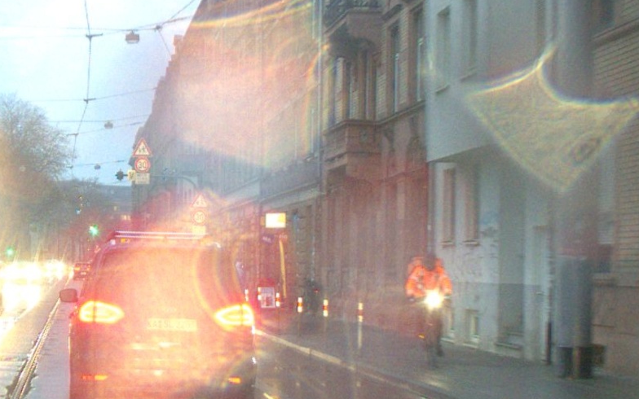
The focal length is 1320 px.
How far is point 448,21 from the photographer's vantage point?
1020 inches

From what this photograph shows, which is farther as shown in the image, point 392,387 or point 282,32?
point 282,32

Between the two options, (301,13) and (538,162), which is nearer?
(538,162)

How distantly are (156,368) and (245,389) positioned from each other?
82 centimetres

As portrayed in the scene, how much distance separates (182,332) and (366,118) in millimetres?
24327

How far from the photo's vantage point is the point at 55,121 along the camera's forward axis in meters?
52.5

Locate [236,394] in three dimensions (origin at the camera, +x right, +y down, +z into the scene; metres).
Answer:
(-0.74, 1.67, 11.78)

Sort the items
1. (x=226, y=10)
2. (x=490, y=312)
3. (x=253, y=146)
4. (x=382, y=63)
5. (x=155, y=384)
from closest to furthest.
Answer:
(x=155, y=384) → (x=490, y=312) → (x=382, y=63) → (x=253, y=146) → (x=226, y=10)

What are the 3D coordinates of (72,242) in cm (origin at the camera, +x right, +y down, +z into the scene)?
(-220, 36, 1159)

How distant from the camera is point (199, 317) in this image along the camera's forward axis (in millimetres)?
11833

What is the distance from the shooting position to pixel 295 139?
4660 centimetres

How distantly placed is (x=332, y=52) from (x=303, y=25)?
8.72 meters

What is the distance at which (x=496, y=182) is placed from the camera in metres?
24.3

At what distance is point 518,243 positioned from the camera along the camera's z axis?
23958 mm

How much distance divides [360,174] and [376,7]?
4.50 metres

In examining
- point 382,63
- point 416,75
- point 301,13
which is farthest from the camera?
point 301,13

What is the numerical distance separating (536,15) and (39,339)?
13413 mm

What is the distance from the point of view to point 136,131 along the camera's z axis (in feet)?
174

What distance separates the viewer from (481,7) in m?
23.2

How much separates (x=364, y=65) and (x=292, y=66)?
36.9 ft

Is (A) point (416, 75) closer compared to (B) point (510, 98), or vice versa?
(B) point (510, 98)

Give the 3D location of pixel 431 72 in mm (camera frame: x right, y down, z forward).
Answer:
(2155, -2362, 26344)

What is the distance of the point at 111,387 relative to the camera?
11.7 metres
